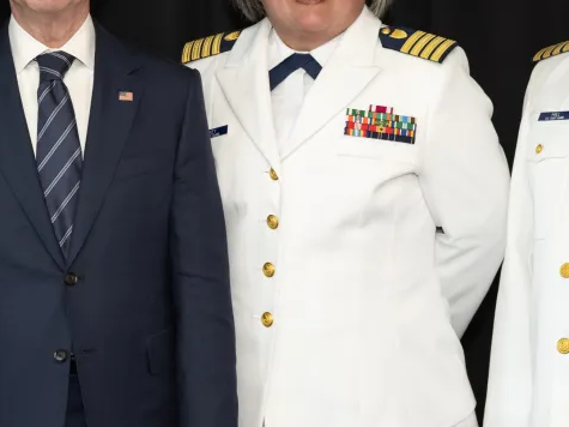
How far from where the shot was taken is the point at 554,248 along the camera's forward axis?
2602mm

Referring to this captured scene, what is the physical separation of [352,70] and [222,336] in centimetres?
69

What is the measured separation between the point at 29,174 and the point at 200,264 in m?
0.39

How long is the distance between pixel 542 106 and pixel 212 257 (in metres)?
0.84

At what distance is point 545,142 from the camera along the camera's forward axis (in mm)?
2698

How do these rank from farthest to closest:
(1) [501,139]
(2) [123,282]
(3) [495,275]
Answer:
(1) [501,139] → (3) [495,275] → (2) [123,282]

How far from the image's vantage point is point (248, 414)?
2.64 m

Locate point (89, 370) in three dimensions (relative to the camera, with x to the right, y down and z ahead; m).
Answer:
(-0.37, 0.30, 2.33)

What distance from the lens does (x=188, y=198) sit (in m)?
2.48

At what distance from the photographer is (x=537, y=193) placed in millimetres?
2674

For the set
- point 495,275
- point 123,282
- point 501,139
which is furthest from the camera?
point 501,139

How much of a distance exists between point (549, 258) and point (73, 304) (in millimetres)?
995

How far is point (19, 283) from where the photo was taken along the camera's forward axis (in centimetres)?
233

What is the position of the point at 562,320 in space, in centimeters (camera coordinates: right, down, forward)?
(56, 22, 257)

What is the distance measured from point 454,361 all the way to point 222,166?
0.67 meters

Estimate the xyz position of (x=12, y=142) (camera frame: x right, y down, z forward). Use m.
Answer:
(-0.53, -0.14, 2.36)

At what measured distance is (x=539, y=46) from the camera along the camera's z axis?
3.57 meters

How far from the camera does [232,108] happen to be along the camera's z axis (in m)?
2.77

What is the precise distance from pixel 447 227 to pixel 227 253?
0.54 meters

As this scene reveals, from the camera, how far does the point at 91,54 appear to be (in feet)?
8.30

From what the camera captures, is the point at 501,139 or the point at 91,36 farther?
the point at 501,139

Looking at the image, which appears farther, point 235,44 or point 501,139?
point 501,139

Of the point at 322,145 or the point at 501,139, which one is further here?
the point at 501,139
